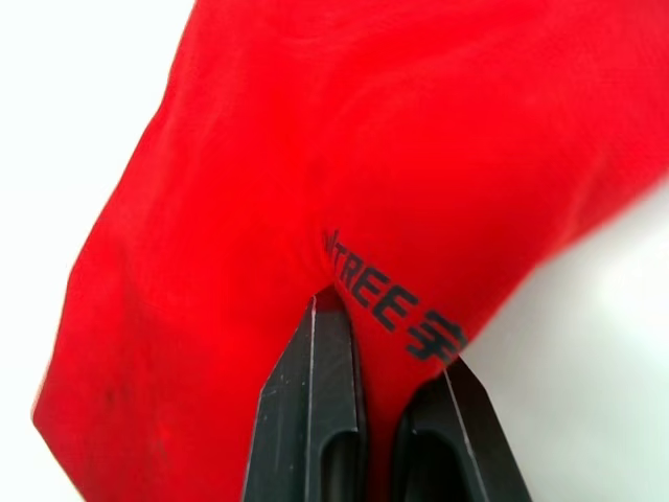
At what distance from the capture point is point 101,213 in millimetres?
161

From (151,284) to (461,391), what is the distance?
0.328 feet

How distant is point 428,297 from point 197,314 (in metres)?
0.073

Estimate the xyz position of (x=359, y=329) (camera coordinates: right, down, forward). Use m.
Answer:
(0.004, 0.013, 0.066)

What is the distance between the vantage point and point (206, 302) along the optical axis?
0.368ft

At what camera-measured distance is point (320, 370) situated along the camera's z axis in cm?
6.2

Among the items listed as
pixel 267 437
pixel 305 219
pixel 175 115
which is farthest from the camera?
pixel 175 115

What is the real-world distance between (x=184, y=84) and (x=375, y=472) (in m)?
0.134

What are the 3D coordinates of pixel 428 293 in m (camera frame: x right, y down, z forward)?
(0.015, 0.007, 0.064)

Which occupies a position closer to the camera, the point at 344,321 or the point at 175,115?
the point at 344,321

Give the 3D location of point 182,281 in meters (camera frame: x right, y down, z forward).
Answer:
(-0.044, 0.010, 0.118)

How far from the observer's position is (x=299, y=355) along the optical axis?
0.210 ft

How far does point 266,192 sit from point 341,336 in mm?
56

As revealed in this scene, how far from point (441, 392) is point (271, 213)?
6.4 cm

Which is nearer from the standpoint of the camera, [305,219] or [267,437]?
[267,437]

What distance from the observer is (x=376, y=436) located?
0.062 metres

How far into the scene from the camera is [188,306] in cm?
11.5

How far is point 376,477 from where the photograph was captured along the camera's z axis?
62mm

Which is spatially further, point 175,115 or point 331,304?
point 175,115

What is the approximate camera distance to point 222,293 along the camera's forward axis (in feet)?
0.362

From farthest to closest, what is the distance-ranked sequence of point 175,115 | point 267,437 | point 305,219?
point 175,115 > point 305,219 > point 267,437

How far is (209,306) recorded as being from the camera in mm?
111
